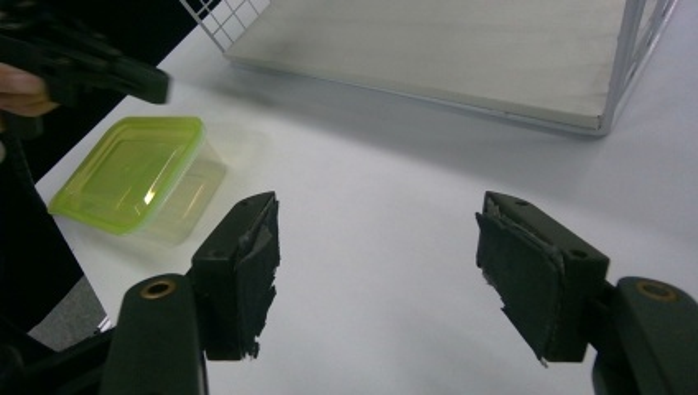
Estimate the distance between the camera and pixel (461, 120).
Approximately 239 millimeters.
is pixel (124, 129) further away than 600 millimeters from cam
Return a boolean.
False
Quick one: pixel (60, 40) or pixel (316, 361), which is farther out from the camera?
Pixel (60, 40).
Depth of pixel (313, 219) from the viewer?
Approximately 249 millimeters.
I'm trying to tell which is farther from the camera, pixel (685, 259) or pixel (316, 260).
Pixel (316, 260).
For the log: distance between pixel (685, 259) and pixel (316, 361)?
Approximately 178 millimeters.
